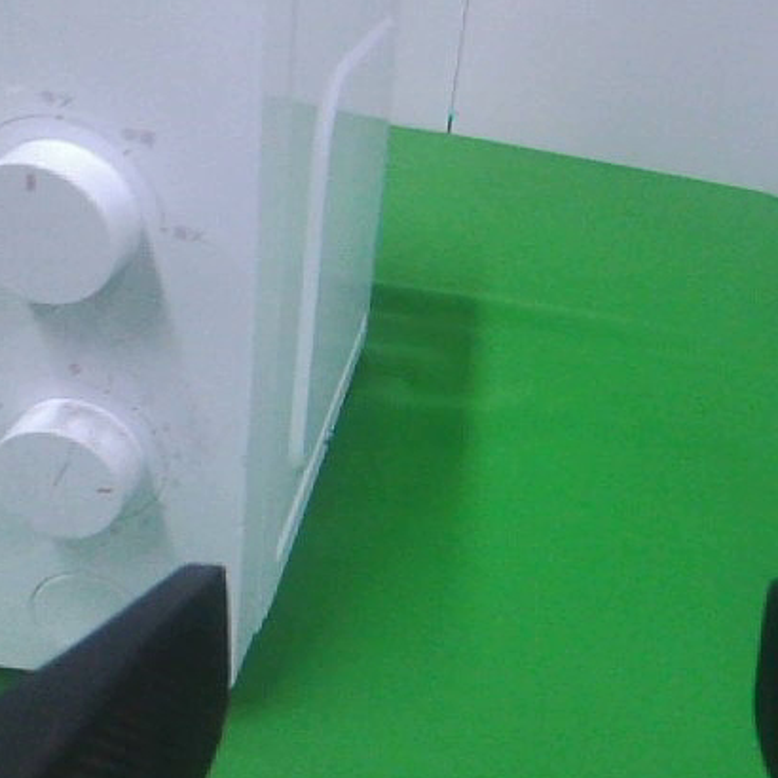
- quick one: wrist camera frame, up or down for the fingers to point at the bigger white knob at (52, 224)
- Up.
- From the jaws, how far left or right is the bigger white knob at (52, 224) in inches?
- 4 inches left.
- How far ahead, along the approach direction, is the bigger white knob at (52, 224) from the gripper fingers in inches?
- ~5 inches.
